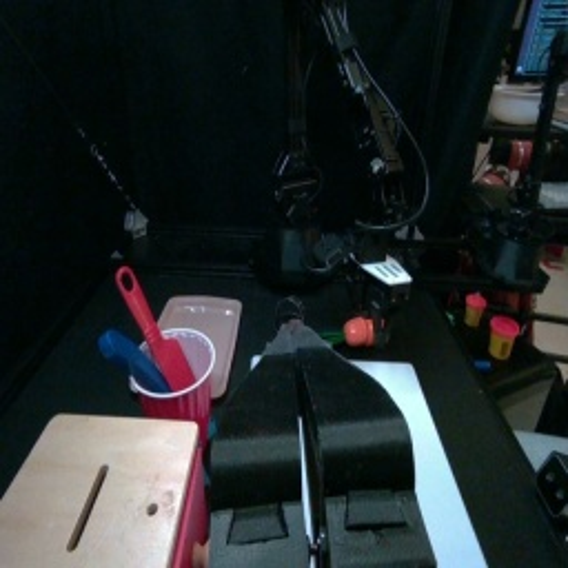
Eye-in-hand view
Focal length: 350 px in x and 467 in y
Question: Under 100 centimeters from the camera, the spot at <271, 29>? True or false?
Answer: true

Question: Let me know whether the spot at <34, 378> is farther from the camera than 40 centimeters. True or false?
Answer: true

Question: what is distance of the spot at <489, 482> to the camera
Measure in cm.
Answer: 42 centimeters

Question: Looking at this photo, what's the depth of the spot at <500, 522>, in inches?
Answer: 15 inches

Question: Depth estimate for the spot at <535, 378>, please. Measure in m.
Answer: 0.71 meters

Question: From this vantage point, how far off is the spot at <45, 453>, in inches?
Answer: 12 inches

